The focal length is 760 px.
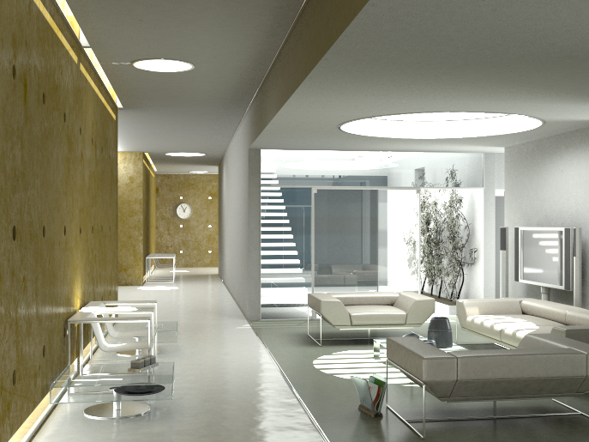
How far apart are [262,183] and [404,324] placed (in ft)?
12.1

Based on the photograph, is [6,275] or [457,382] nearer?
[6,275]

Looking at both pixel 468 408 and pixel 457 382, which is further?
pixel 468 408

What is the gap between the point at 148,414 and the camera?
6047mm

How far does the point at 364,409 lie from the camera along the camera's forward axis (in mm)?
6082

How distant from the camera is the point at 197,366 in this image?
8102mm

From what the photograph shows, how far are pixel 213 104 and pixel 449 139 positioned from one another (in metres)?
3.51

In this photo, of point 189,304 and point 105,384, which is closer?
point 105,384

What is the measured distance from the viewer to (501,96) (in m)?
7.09

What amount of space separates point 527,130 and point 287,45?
3867 millimetres

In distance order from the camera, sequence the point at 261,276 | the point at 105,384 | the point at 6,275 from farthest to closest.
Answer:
the point at 261,276 > the point at 105,384 > the point at 6,275

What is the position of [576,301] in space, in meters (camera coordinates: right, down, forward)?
(3.32, 0.95, 8.89)

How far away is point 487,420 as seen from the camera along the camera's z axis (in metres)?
5.82

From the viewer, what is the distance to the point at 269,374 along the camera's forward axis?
7.62m

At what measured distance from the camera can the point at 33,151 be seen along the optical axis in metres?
5.34

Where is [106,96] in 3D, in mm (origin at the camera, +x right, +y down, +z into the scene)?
(-2529, -1674, 10289)

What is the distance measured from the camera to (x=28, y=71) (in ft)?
17.1

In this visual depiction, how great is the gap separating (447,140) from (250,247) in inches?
137

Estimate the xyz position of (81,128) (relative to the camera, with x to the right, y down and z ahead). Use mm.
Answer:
(-2180, -949, 7835)

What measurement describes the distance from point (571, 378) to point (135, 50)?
524 centimetres

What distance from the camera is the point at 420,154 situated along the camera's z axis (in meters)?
12.4

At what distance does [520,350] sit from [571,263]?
4.12 metres

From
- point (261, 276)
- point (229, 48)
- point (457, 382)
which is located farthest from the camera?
point (261, 276)
